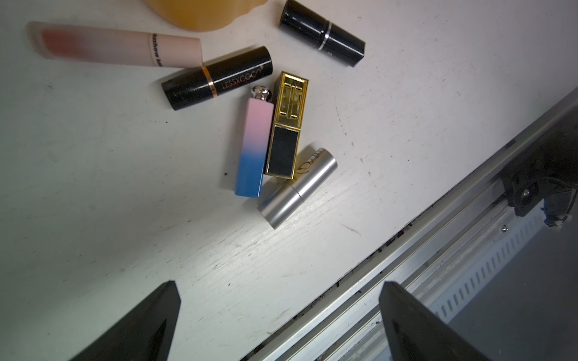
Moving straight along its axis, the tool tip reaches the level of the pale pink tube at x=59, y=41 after 7.9 cm.
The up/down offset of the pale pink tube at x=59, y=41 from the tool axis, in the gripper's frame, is 10.1 cm up.
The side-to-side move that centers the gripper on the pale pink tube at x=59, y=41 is 13.4 cm left.
